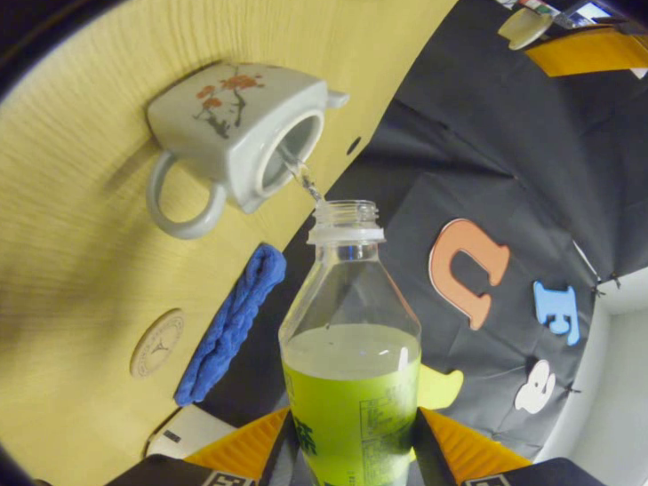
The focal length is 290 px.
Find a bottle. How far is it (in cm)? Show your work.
Position in the image: (348, 328)
Endpoints: (282, 358), (420, 358)
Size in pixels = 420 − 282 = 138 px
Actual size ≈ 5.5 cm
Depth = focal length × actual size / size in pixels = 290 × 5.5 / 138 = 11.6 cm
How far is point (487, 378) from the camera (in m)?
0.870
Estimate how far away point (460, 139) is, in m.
0.897
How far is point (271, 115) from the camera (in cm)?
7.4
